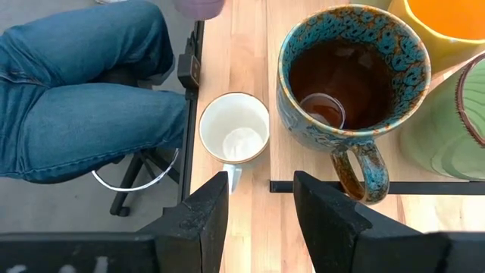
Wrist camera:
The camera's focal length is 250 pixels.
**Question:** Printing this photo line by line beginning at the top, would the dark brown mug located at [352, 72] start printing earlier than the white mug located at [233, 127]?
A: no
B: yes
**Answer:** B: yes

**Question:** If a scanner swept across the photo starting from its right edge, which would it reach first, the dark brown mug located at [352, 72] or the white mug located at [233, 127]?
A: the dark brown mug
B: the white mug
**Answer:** A: the dark brown mug

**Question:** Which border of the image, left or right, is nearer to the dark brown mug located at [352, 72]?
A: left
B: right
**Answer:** B: right

